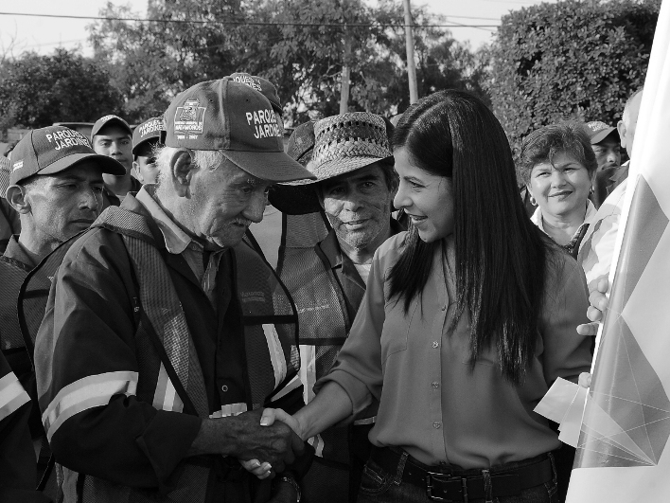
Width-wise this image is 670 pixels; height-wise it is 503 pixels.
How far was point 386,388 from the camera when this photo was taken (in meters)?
2.57

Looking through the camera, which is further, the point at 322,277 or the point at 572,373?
the point at 322,277

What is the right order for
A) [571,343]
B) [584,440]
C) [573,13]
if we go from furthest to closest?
[573,13] → [571,343] → [584,440]

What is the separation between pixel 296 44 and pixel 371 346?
31.3m

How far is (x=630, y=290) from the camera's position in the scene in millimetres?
2062

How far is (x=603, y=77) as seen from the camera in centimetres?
1194

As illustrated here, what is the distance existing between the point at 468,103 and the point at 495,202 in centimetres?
32

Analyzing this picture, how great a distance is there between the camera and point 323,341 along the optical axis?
10.6 ft

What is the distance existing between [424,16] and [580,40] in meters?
25.6

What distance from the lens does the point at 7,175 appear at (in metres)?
5.65

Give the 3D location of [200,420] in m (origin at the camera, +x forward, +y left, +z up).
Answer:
(2.25, 0.37, -0.46)

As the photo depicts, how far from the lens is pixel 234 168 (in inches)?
97.5

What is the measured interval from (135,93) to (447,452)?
33.4 m

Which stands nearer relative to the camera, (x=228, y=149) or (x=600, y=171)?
(x=228, y=149)

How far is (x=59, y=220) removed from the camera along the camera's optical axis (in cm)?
361

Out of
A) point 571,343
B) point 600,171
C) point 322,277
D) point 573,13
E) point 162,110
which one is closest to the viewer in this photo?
point 571,343

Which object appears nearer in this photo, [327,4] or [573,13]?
[573,13]

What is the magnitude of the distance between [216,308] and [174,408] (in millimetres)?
348

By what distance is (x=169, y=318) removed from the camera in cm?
232

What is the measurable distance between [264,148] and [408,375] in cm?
83

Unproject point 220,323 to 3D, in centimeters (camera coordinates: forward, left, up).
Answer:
(246, 35, -22)

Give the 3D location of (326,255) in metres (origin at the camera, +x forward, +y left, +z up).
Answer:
(3.41, 0.03, -0.02)

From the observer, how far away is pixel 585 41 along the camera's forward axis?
39.2 ft
